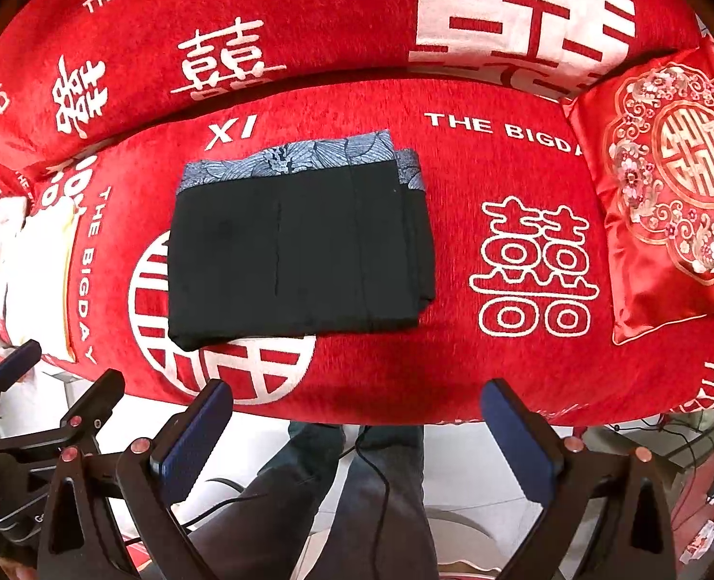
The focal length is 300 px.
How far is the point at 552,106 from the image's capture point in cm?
34.8

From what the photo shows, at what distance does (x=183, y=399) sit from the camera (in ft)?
1.168

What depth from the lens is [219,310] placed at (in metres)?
0.275

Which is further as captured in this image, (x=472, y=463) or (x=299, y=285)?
(x=472, y=463)

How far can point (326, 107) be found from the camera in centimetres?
36.6

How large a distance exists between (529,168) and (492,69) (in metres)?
0.184

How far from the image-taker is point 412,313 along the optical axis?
0.250 metres

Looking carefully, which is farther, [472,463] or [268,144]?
[472,463]

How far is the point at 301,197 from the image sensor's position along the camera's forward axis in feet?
0.906

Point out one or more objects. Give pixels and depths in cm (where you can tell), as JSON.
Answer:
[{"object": "legs", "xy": [359, 489]}, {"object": "backrest", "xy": [267, 51], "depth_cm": 30.7}, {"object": "embroidered red cushion", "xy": [671, 200]}, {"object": "black cable", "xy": [380, 474]}]

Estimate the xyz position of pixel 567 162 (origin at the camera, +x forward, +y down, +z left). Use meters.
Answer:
(0.323, -0.188, -0.303)

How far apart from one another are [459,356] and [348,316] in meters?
0.134

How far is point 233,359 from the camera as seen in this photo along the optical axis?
1.066ft

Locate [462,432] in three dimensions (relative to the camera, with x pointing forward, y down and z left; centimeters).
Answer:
(75.0, 40.8, -30.4)

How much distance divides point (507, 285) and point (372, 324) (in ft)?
0.542

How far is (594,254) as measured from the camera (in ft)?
0.970

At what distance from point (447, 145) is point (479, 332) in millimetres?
235
